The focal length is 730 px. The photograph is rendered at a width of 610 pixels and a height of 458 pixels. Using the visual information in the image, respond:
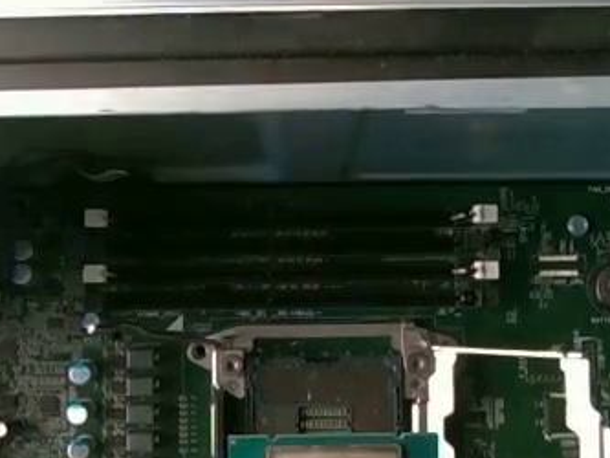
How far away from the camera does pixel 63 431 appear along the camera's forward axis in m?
0.27

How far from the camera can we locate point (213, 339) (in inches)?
10.81

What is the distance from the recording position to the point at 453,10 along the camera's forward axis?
0.13 meters

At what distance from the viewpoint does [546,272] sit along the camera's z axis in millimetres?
279

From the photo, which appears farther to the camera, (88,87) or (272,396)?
(272,396)

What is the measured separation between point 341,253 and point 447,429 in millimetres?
76

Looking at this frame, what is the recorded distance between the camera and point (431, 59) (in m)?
0.13

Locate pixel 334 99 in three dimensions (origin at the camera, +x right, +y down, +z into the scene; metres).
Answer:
(0.005, -0.024, 0.134)

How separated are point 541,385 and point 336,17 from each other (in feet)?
0.63

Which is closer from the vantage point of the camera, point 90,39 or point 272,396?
point 90,39

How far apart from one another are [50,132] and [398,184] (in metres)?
0.13

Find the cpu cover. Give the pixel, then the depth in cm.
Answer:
(590,433), 22.3 cm

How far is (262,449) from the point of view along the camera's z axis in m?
0.15

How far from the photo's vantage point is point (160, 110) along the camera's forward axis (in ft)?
0.44

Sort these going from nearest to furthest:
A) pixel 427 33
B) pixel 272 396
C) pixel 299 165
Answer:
1. pixel 427 33
2. pixel 299 165
3. pixel 272 396

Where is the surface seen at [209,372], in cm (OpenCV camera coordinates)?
(-3.6, 5.5, 27.4)

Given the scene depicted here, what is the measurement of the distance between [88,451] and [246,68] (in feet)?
0.61

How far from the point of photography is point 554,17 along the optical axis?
0.13 m
